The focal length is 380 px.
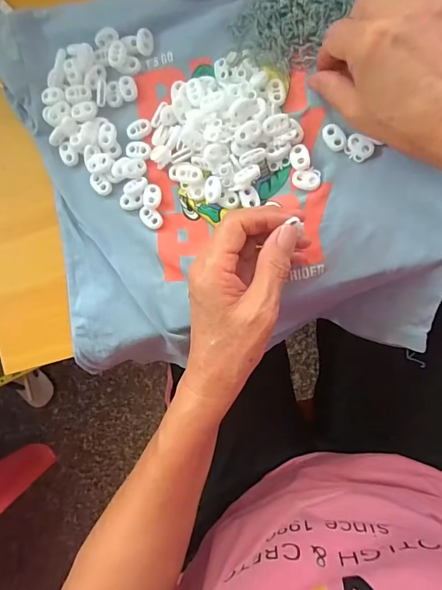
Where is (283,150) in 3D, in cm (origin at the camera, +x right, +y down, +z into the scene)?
(5.1, -11.9, 31.4)

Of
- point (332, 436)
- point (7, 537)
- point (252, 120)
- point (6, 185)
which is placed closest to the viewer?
point (252, 120)

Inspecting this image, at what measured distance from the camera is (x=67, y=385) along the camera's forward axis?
89.7 centimetres

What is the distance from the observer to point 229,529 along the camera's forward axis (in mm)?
352

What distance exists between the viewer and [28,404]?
88.9cm

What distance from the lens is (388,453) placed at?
1.301ft

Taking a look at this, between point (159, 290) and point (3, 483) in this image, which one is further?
point (3, 483)

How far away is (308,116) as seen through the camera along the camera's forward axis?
0.317 meters

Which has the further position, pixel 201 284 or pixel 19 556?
pixel 19 556

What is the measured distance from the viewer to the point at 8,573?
38.12 inches

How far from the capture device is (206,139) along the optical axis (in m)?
0.305

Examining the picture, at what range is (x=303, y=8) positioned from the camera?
0.308 m

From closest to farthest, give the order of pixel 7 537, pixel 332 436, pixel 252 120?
pixel 252 120
pixel 332 436
pixel 7 537

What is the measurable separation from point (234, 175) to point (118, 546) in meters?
0.299

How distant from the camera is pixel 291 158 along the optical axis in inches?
12.40

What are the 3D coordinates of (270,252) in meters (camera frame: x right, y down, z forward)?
(0.033, -0.030, 0.261)

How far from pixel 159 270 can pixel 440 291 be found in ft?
0.781

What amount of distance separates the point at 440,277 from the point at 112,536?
326 mm

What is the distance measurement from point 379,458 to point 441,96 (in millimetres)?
323

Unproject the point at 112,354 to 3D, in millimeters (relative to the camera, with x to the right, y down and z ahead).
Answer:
(-98, 53, 345)

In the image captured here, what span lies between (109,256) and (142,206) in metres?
0.053

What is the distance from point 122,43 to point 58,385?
30.64 inches

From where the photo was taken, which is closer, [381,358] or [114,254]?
[114,254]
